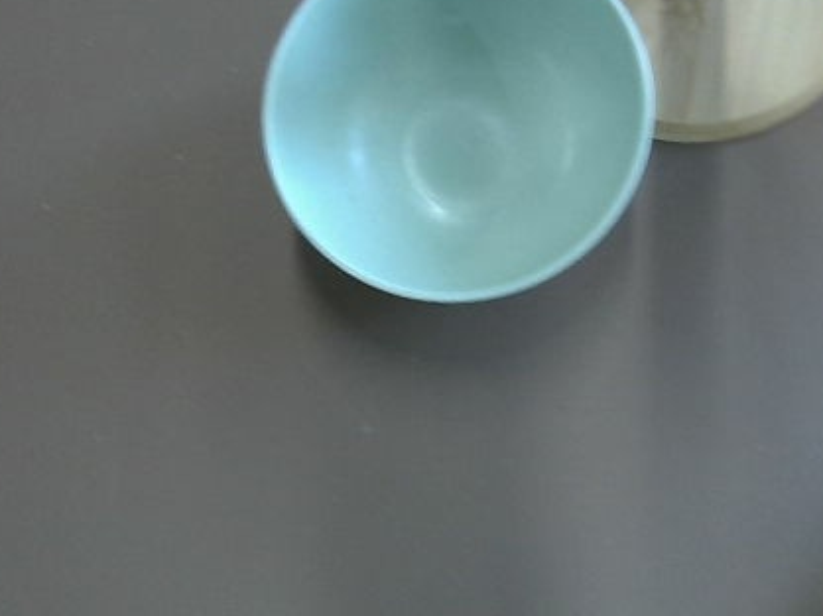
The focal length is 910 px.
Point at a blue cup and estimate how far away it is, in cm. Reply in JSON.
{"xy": [459, 103], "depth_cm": 36.5}
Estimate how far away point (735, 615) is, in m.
0.352
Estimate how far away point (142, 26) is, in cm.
38.3
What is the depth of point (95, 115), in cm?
38.2
